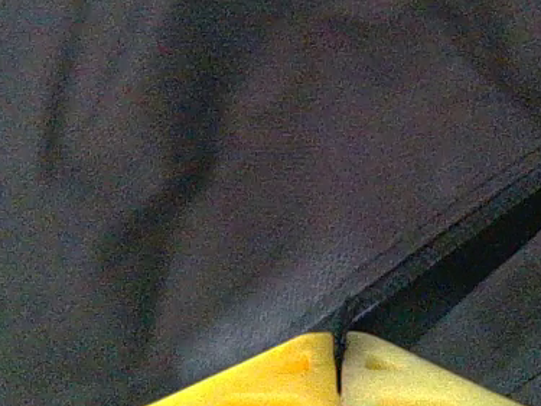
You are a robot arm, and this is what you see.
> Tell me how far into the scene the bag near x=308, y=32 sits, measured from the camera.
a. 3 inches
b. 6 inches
b.
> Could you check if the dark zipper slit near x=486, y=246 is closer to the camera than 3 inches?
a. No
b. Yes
a.
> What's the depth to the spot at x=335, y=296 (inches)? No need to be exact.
5 inches
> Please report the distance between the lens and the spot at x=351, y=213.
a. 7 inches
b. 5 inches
b.
